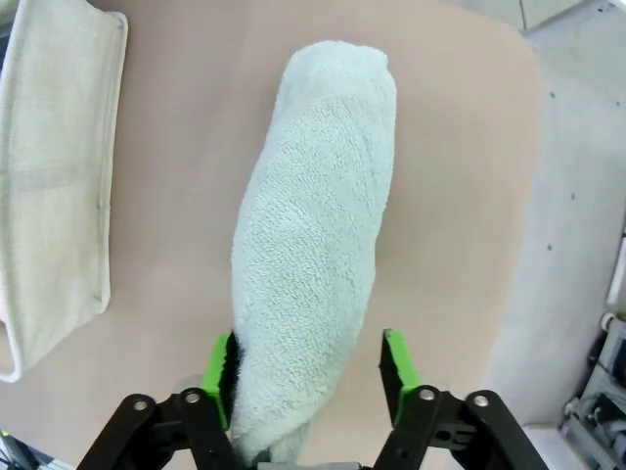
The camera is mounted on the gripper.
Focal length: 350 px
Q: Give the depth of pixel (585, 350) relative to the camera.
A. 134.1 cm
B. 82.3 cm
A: A
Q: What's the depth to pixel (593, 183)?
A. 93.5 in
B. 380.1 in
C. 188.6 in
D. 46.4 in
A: D
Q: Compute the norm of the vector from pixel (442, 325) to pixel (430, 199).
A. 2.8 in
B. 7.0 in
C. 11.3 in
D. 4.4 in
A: D
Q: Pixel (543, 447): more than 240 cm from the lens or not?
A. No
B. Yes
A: A
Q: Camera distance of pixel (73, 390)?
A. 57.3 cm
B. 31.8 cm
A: B
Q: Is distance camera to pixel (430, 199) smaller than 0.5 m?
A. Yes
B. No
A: A
